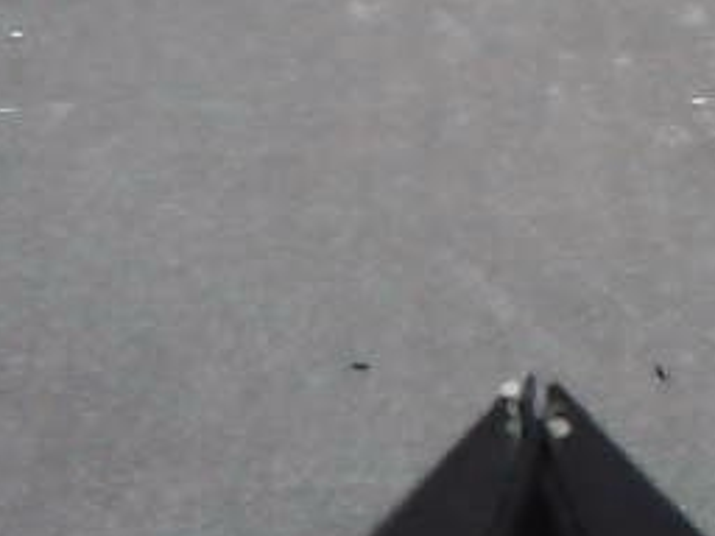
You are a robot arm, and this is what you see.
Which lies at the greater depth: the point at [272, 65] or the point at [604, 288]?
the point at [272, 65]
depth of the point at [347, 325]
12.8 inches
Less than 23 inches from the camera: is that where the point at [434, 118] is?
yes
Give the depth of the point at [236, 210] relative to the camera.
14.4 inches
